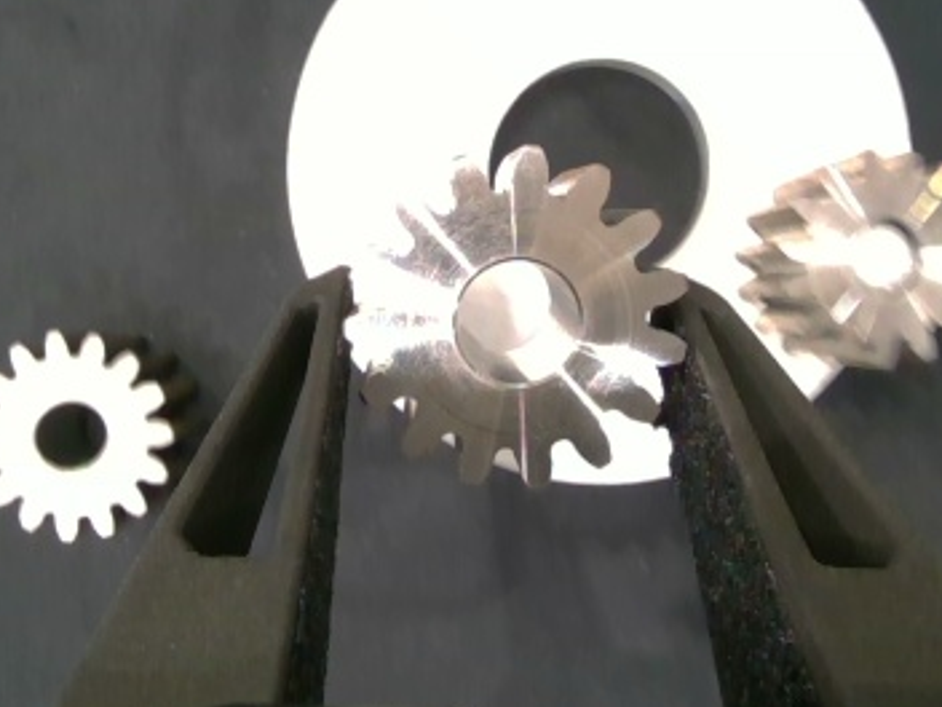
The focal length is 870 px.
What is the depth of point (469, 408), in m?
0.11
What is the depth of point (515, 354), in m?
0.11
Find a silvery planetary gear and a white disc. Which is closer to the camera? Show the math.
Silvery planetary gear: at (501, 338), depth ≈ 10.7 cm
White disc: at (710, 4), depth ≈ 19.6 cm
Compare the depths: 10.7 < 19.6
Closer to the camera: silvery planetary gear
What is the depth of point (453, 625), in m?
0.20
